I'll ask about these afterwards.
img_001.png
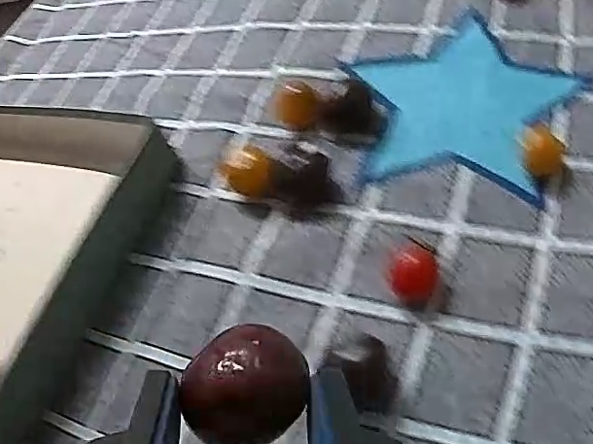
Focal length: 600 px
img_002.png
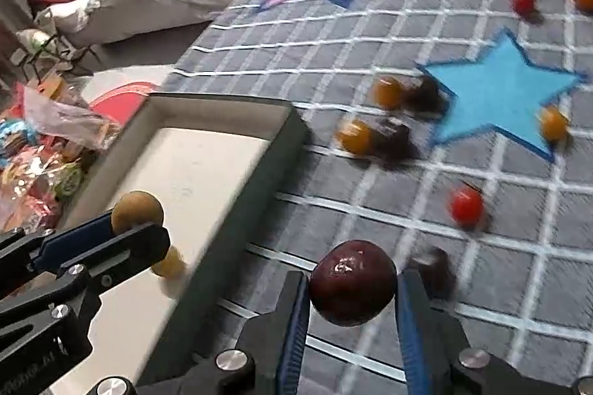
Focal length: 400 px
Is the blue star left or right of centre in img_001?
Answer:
right
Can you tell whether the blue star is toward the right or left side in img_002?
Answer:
right
